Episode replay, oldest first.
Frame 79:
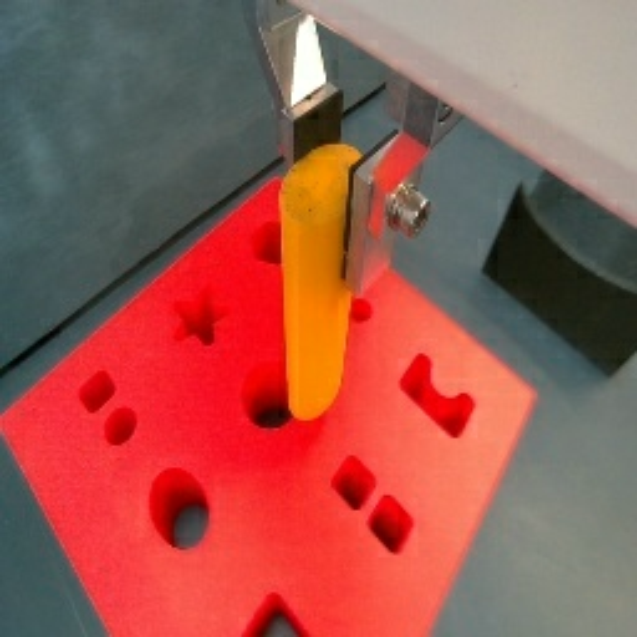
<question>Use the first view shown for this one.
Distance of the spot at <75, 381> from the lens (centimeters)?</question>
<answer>23.4</answer>
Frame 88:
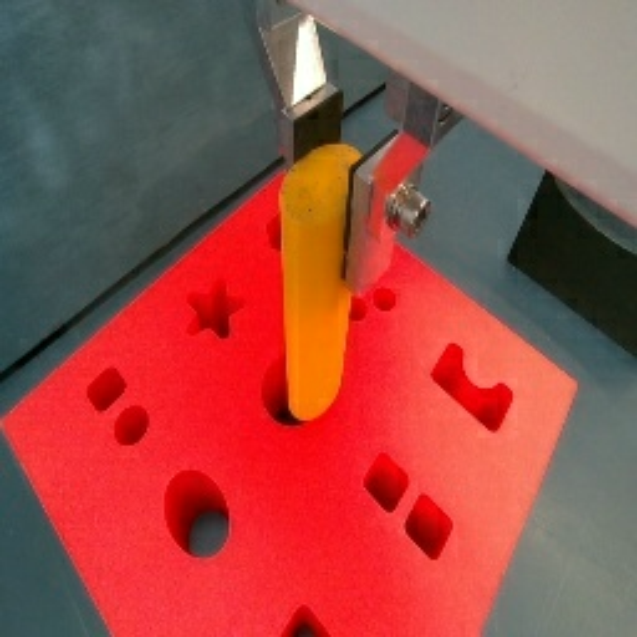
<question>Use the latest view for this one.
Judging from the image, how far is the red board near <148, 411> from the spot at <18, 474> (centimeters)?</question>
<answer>10.9</answer>
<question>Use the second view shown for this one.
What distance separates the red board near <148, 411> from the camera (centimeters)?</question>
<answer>21.1</answer>
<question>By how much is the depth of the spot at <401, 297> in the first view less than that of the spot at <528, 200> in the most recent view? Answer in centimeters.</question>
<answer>10.2</answer>
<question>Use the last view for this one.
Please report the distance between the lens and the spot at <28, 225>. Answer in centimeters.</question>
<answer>27.8</answer>
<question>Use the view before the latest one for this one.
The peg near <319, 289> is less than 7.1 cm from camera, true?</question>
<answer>no</answer>
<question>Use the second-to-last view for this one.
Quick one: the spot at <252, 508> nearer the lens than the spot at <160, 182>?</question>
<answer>yes</answer>
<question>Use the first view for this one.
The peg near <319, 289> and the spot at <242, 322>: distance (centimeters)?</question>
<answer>12.9</answer>
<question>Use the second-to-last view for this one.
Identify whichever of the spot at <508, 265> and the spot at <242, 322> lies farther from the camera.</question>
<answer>spot at <508, 265></answer>
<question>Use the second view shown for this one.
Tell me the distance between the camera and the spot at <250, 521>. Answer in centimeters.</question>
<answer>18.5</answer>
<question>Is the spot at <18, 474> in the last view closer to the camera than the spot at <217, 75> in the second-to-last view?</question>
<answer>yes</answer>
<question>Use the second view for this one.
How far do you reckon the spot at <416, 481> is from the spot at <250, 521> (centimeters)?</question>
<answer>8.4</answer>
